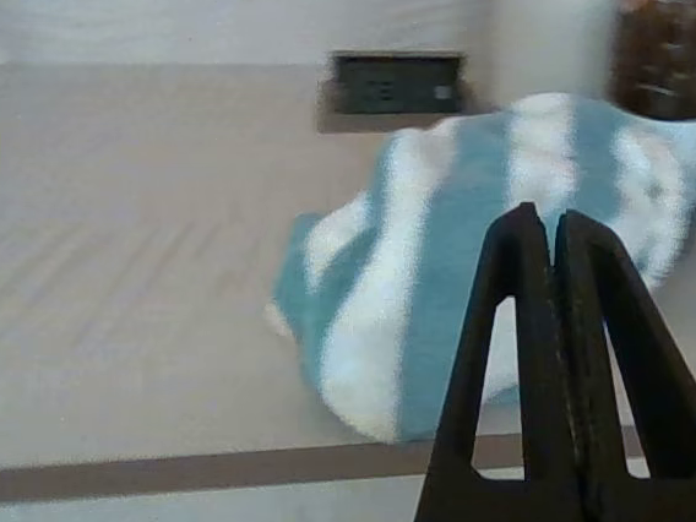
Which lies at the greater depth: the point at (590, 86) or the point at (387, 112)?
A) the point at (387, 112)
B) the point at (590, 86)
Answer: A) the point at (387, 112)
Distance of the point at (387, 112) relative to the point at (286, 16)?
A) 7.8 centimeters
B) 16.1 centimeters
Answer: B) 16.1 centimeters
Checking: how far is the point at (286, 16) from my camera right now?
A) 72.1 centimeters
B) 118.8 centimeters
Answer: A) 72.1 centimeters
Where along the depth axis is the point at (224, 21), counting from the camera?
A) 72.5 centimeters
B) 17.9 centimeters
C) 36.1 centimeters
Answer: A) 72.5 centimeters
